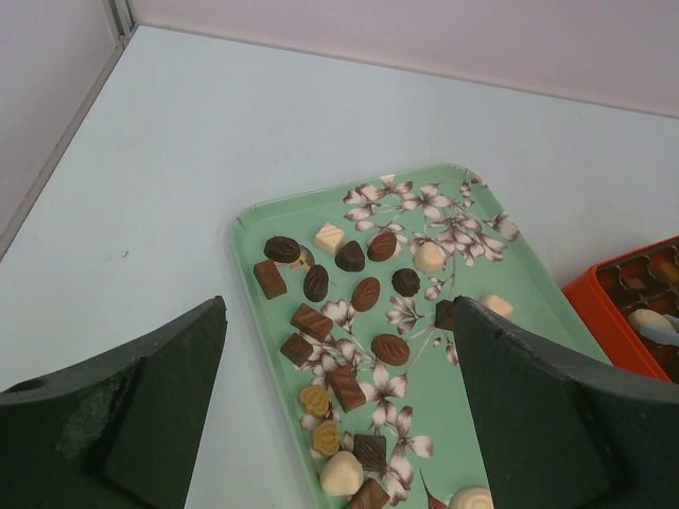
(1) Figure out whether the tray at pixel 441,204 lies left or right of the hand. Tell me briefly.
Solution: right
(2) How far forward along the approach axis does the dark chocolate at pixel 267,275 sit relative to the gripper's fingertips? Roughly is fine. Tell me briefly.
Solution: 16 cm ahead.
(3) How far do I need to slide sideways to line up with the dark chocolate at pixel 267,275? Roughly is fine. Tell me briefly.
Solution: Maybe 7 cm to the left.
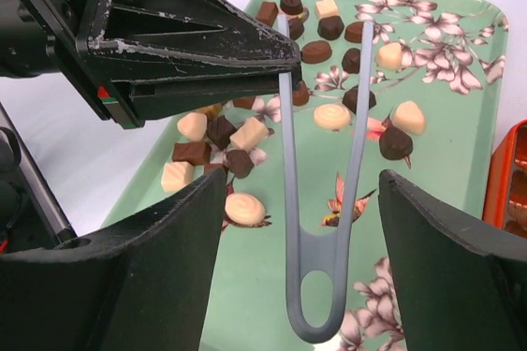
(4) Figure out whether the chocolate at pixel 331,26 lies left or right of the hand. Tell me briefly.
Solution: right
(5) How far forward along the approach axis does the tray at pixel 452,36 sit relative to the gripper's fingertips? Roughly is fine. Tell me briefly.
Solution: 28 cm ahead.
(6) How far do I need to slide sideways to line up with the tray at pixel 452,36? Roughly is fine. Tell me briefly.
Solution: Maybe 17 cm to the right.
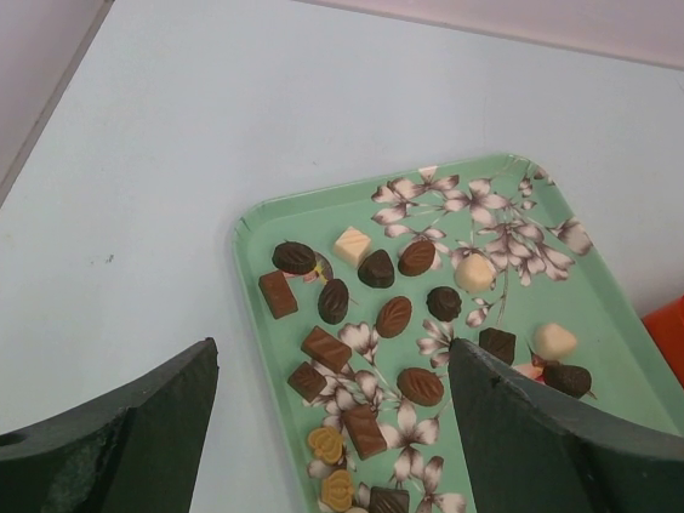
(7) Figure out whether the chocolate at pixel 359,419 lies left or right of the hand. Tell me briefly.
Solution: right
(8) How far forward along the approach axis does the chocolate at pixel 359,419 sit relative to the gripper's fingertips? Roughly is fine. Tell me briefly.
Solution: 7 cm ahead.
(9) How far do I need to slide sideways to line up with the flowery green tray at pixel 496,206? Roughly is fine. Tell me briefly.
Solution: Maybe 15 cm to the right.
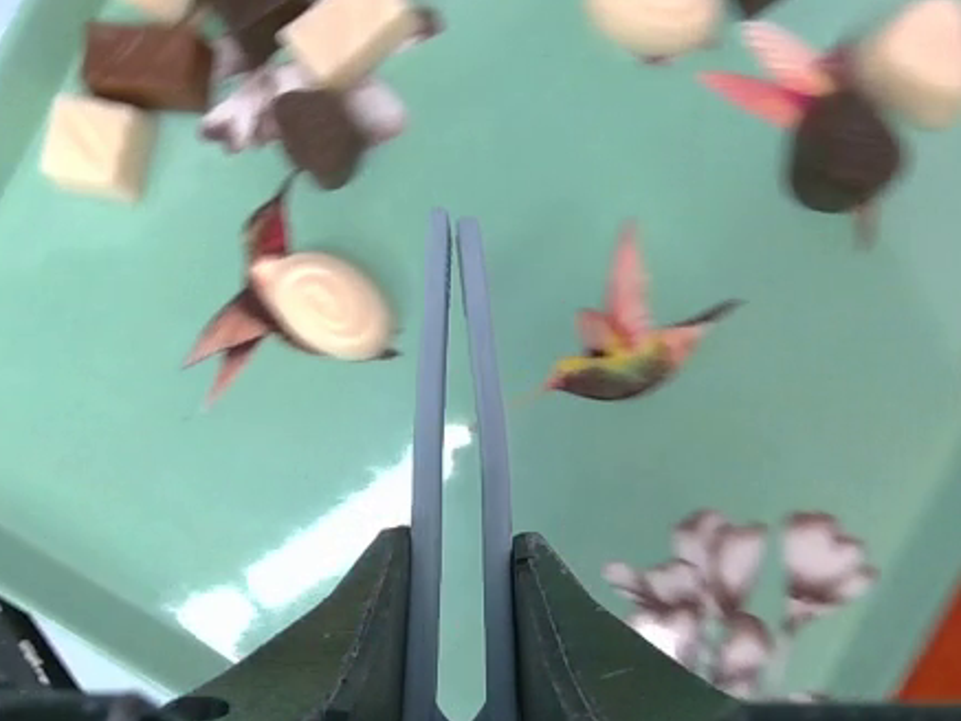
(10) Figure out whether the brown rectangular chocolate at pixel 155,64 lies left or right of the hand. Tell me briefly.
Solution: left
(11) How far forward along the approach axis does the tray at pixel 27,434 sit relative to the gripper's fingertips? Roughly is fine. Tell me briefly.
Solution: 9 cm ahead.
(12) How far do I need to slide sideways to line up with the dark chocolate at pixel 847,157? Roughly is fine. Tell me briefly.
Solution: Maybe 10 cm to the right.
